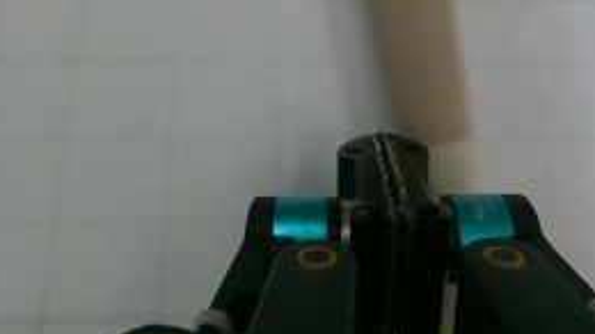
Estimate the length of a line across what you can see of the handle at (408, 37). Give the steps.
Physical span ≈ 2.2 cm
Opposite edges: (375, 43), (456, 30)
Apparent span = √((456 - 375)² + (43 - 30)²) = 82 px
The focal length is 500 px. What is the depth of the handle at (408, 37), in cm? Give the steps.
Distance from the camera = focal length × physical span / apparent span = 500 × 2.2 / 82 = 13.4 cm
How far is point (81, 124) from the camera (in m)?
0.113
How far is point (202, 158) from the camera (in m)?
0.113
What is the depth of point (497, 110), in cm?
12.3
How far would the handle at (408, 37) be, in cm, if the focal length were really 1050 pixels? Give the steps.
Distance from the camera = focal length × physical span / apparent span = 1050 × 2.2 / 82 = 28.2 cm
